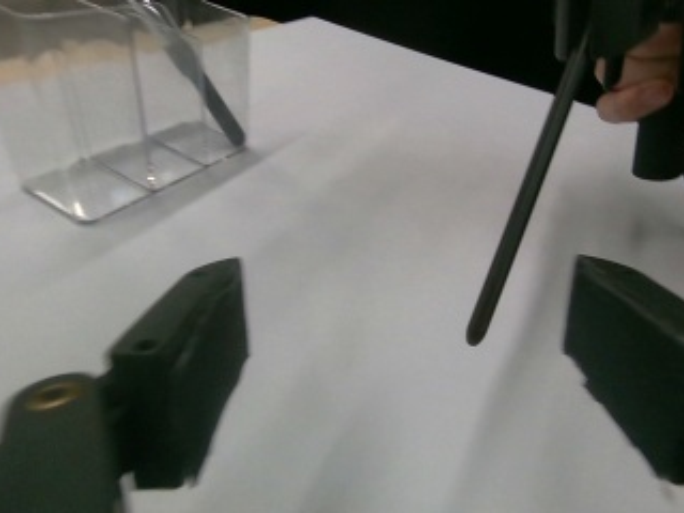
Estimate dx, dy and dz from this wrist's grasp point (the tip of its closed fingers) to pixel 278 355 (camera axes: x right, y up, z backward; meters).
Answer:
(-0.041, -0.035, -0.084)

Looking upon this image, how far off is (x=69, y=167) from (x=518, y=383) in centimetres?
22.9

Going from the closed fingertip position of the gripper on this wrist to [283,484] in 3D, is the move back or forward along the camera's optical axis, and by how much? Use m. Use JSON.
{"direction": "forward", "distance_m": 0.044}

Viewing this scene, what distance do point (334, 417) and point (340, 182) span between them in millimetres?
172

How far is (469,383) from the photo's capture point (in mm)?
197

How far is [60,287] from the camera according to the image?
208 mm

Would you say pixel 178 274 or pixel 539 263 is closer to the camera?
pixel 178 274

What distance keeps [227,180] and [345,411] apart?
0.17 m

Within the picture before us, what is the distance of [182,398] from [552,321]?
212 mm

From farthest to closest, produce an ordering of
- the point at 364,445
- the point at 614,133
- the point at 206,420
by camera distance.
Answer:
the point at 614,133 → the point at 364,445 → the point at 206,420

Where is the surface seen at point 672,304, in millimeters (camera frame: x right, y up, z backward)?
(58, -8, -78)

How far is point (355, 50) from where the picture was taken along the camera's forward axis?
1.729ft

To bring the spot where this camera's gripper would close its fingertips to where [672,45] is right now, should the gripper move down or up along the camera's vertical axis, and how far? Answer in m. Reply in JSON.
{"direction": "up", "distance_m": 0.097}

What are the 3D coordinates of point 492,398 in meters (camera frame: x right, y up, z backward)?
(0.064, -0.060, -0.192)

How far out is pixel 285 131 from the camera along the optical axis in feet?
1.16

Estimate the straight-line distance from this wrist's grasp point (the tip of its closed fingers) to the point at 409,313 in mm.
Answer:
116

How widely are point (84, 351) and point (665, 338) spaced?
0.19m

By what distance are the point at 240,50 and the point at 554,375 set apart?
245mm

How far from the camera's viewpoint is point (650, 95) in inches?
7.88

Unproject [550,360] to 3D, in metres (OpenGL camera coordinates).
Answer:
(0.098, -0.049, -0.213)

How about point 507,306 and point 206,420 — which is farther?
point 507,306

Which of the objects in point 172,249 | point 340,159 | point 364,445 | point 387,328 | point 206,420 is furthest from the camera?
point 340,159

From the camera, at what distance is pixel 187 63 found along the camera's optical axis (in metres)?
0.24

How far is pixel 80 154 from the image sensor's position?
0.22m

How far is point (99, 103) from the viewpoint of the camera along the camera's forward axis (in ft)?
0.71

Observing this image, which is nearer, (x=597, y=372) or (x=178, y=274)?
(x=597, y=372)

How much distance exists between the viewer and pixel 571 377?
206 millimetres
